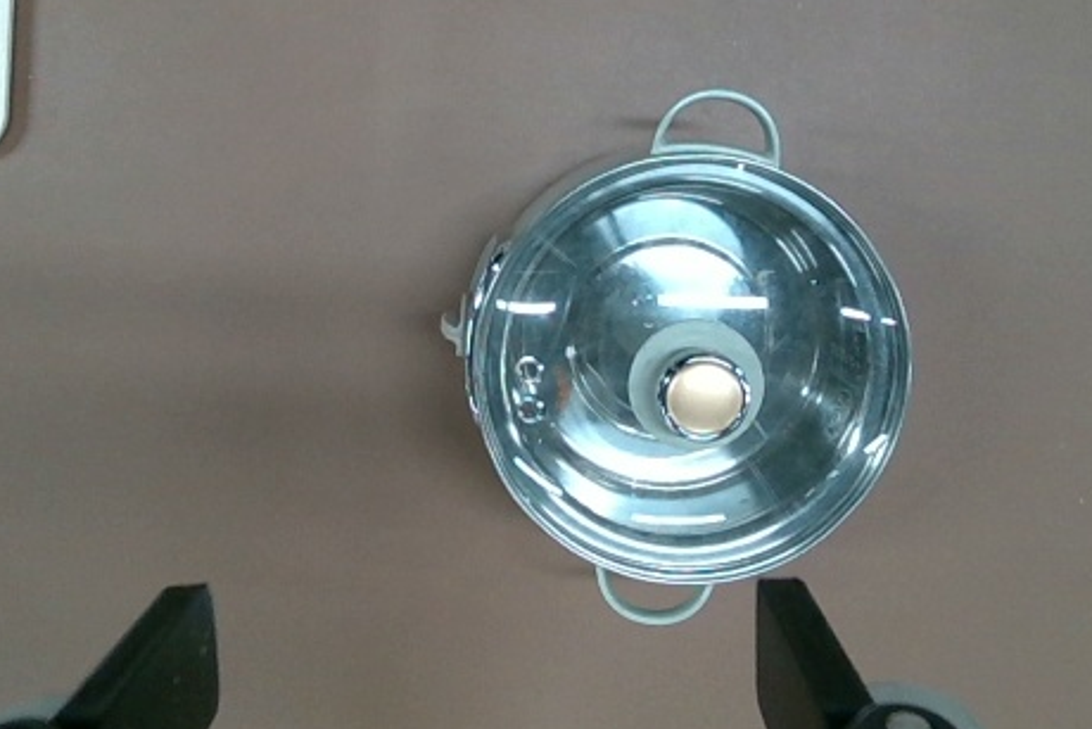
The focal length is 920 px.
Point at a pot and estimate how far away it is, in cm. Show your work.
Position in the image: (680, 336)
Edge pixels: (554, 186), (819, 539)
Apparent size = sqrt((819 - 554)^2 + (539 - 186)^2) = 441 px
True size ≈ 24.5 cm
Depth = focal length * true size / apparent size = 920 * 24.5 / 441 = 51.1 cm
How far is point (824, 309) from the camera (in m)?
0.552
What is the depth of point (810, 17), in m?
0.613
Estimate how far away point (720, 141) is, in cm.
62.2
